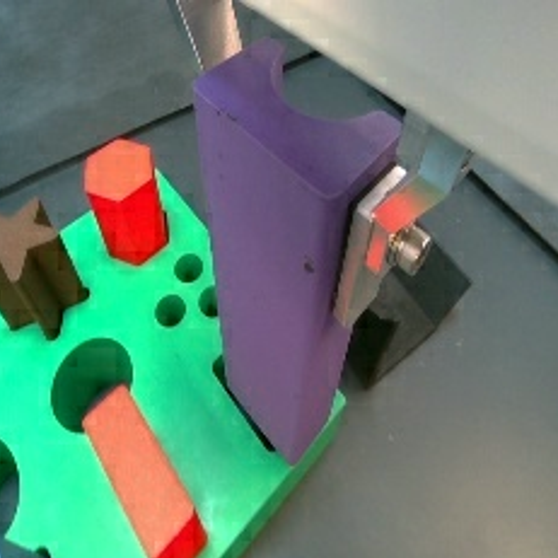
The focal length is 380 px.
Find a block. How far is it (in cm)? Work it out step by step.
Location: (119, 179)
Edge pixels: (92, 210), (158, 196)
Span in pixels = √((158 - 92)² + (210 - 196)²) = 67 px
Actual span ≈ 4.6 cm
Distance from the camera = focal length · actual span / span in pixels = 380 · 4.6 / 67 = 26.1 cm
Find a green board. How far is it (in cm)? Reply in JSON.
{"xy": [153, 327], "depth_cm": 26.7}
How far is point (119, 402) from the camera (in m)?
0.19
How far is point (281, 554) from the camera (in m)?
0.25
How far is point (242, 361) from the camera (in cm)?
19.8
